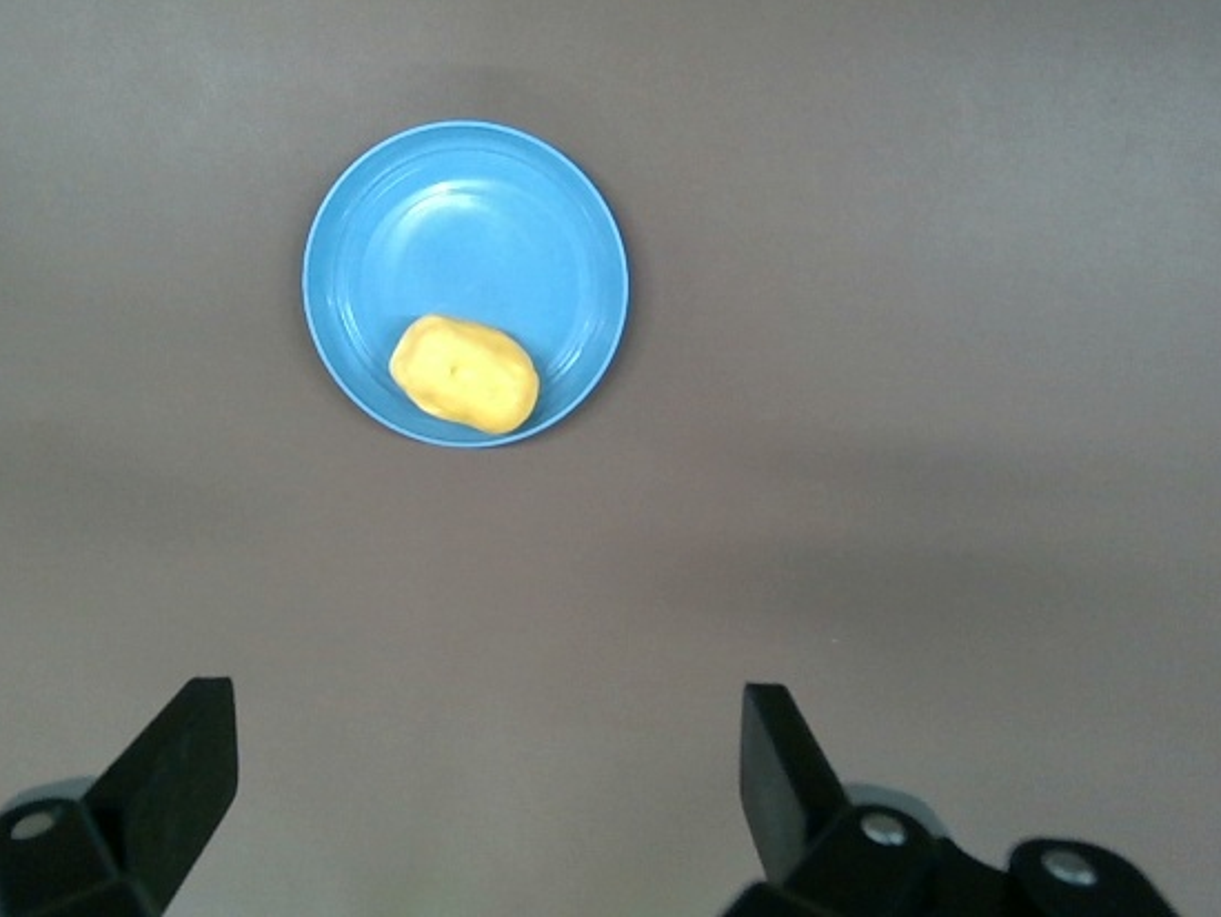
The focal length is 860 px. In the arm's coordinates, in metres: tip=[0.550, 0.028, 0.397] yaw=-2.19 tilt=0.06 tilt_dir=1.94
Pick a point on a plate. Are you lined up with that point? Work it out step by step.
Plate: pixel (462, 218)
Spot straight below the gripper: (549, 383)
Error right in the image ≈ -0.054 m
Error up in the image ≈ 0.103 m
Image right, in the arm's axes = (cos(yaw), sin(yaw)) = (cos(-2.19), sin(-2.19)) = (-0.580, -0.814)
Image up, in the arm's axes = (-sin(yaw), cos(yaw)) = (0.814, -0.580)
Move = error right · image right + error up · image up = -0.054 · (-0.580, -0.814) + 0.103 · (0.814, -0.580) = (0.115, -0.016) m
Goal = tip + move = (0.550, 0.028) + (0.115, -0.016) = (0.665, 0.012) m
Length of the move = √(0.115² + (-0.016)²) = 0.116 m
Lined up (within 0.02 m)? 0.116 ≥ 0.02, so no
